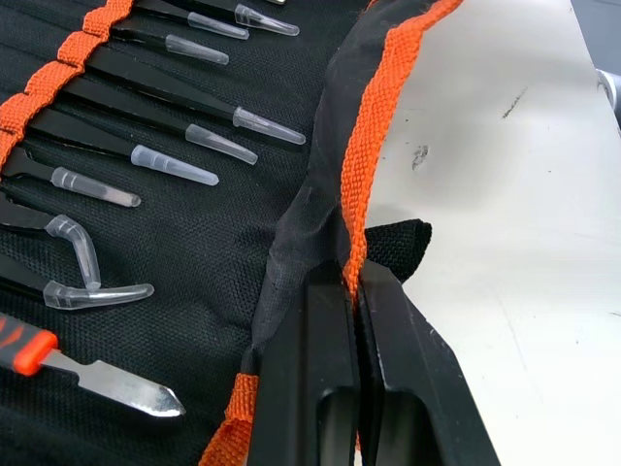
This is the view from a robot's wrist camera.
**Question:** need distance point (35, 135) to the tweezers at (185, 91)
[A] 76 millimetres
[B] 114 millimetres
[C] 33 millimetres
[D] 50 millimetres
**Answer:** [D]

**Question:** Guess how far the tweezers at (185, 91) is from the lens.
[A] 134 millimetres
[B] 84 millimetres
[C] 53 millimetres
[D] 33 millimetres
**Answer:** [A]

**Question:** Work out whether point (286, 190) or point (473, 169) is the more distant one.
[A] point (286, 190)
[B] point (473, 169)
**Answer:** [B]

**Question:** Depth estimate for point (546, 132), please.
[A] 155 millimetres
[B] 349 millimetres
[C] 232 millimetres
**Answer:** [A]

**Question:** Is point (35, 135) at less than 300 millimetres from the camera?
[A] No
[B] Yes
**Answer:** [B]

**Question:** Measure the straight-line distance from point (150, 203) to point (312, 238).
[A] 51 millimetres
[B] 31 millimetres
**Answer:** [A]

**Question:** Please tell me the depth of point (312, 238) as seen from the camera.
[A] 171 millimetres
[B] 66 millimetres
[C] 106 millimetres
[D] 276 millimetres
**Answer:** [C]

